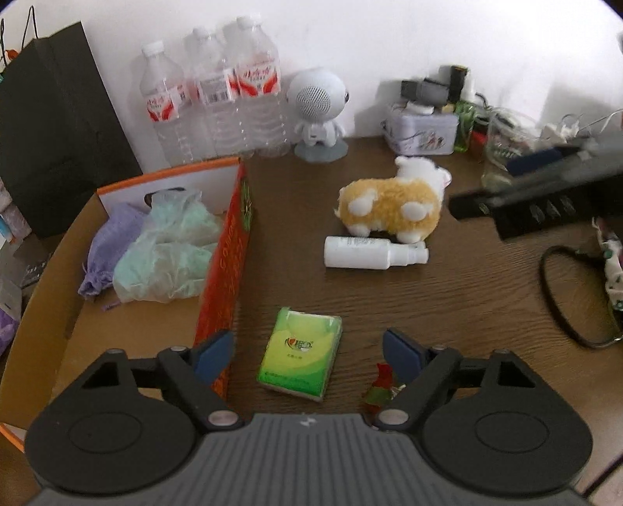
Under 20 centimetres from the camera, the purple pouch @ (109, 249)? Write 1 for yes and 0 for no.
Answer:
0
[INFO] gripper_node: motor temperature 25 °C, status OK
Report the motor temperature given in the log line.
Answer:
25 °C
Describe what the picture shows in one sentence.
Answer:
A black gripper reaches over a brown wooden table holding a cardboard box with bags in it, a green pack, a small white bottle, a plush toy and clear plastic bottles by a white wall.
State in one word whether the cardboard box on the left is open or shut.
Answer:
Open
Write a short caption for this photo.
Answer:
Robot gripper over a cluttered table
